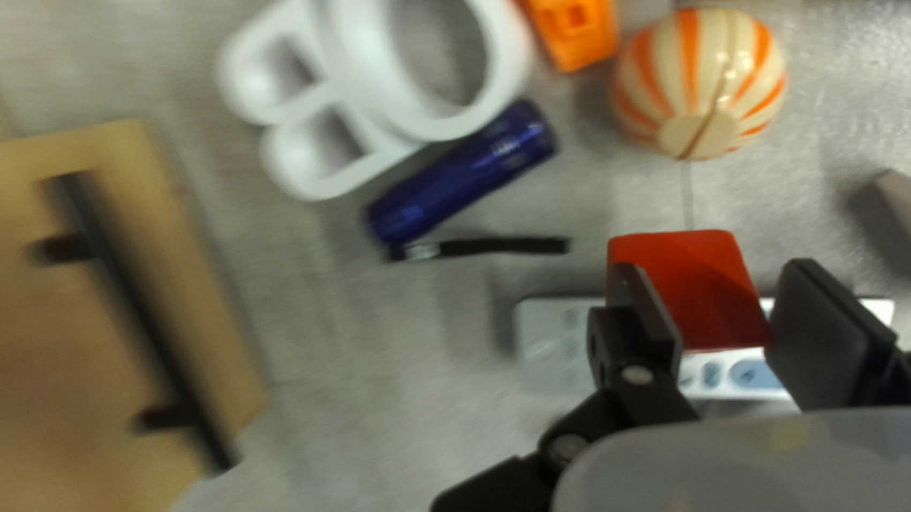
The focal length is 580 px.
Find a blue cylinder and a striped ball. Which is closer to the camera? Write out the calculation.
Blue cylinder: pixel (460, 177), depth ≈ 21.5 cm
Striped ball: pixel (697, 81), depth ≈ 16.4 cm
Depths: 16.4 < 21.5
Closer to the camera: striped ball
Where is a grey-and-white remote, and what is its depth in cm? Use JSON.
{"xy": [557, 344], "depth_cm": 23.4}
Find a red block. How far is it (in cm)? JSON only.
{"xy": [685, 280], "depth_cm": 16.6}
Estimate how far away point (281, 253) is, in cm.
26.9
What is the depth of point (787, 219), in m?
0.224
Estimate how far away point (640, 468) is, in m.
0.076
